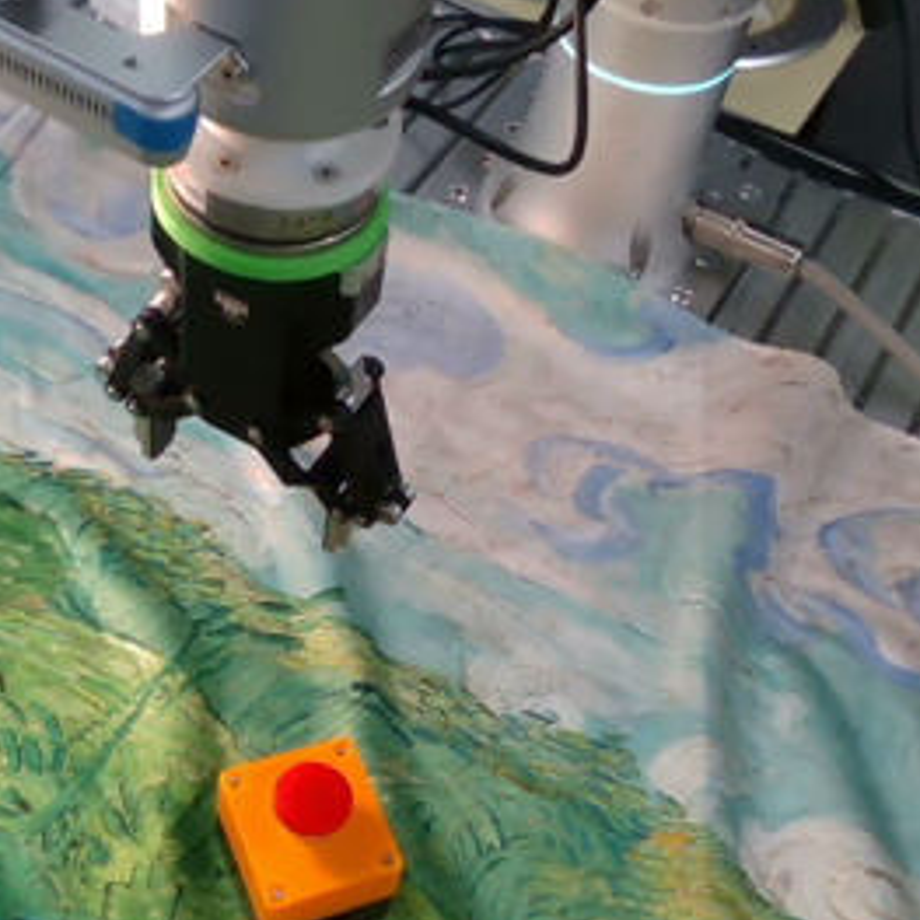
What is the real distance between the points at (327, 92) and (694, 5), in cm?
54.2
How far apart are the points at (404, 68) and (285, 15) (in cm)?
5.4
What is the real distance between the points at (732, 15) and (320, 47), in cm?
57.9
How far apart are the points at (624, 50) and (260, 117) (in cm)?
55.7
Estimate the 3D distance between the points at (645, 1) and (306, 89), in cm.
54.1
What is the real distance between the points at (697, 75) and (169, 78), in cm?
58.7
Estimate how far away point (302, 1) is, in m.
0.479
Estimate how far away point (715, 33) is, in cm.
98.8
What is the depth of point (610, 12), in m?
0.987
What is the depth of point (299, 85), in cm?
49.7
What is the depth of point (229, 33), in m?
0.485
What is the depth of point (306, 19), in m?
0.481
